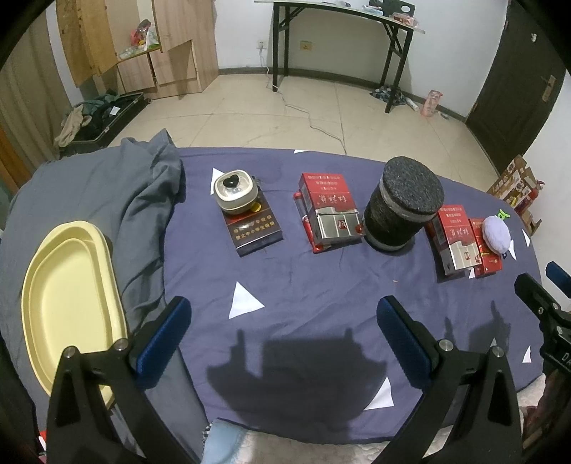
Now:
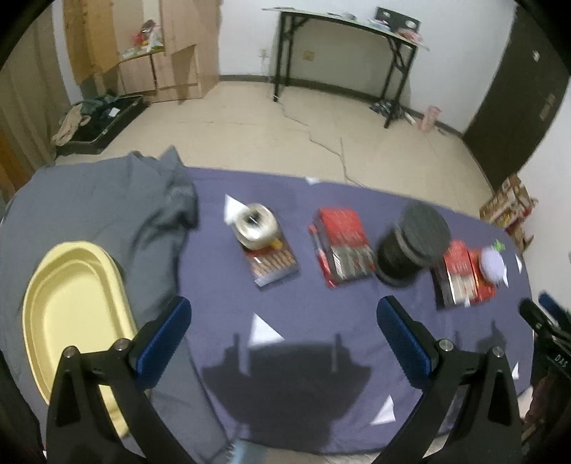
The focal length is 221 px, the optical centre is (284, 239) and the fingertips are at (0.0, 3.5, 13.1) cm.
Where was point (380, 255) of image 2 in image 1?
[368, 218]
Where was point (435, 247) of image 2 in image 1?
[427, 202]
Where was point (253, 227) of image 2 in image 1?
[231, 190]
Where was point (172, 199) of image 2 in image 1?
[158, 171]
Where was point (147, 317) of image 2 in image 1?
[129, 286]
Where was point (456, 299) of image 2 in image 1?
[458, 267]
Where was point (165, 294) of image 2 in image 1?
[149, 264]
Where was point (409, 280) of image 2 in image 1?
[405, 248]
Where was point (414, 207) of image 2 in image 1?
[398, 159]
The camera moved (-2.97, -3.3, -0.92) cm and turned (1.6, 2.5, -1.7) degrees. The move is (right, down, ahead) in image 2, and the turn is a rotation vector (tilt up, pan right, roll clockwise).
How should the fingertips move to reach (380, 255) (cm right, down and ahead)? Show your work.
In image 1: (368, 218)
Lens distortion: too large to triangulate
Estimated depth: about 23.4 cm
Right of the camera: about 11.0 cm
Down from the camera: about 1.9 cm
From the fingertips = (right, down, depth) - fingertips = (11.0, 1.9, 23.4) - (0.0, 3.5, 13.1) = (11.0, -1.6, 10.3) cm
If I closed now, would that point be between the fingertips? no
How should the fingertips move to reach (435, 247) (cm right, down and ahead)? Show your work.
In image 1: (427, 202)
Lens distortion: too large to triangulate
Estimated depth: about 17.8 cm
Right of the camera: about 14.8 cm
Down from the camera: about 0.8 cm
From the fingertips = (right, down, depth) - fingertips = (14.8, 0.8, 17.8) - (0.0, 3.5, 13.1) = (14.8, -2.7, 4.7) cm
If I closed now, would that point be between the fingertips? no
